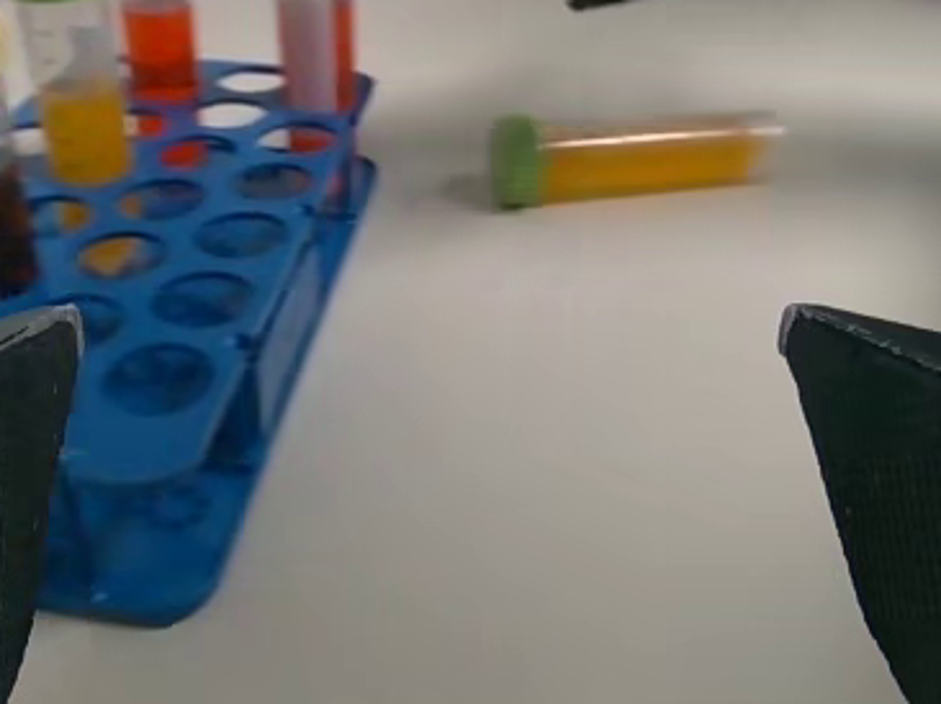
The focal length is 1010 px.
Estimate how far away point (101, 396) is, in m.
0.235
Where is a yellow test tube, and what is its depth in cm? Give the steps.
Location: (546, 165)
Edges: (492, 162), (764, 159)
Apparent span = √((764 - 492)² + (162 - 159)²) = 272 px
Real span ≈ 11.5 cm
Depth = focal length · real span / apparent span = 1010 · 11.5 / 272 = 42.7 cm
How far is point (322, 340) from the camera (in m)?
0.337
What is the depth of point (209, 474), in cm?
27.2
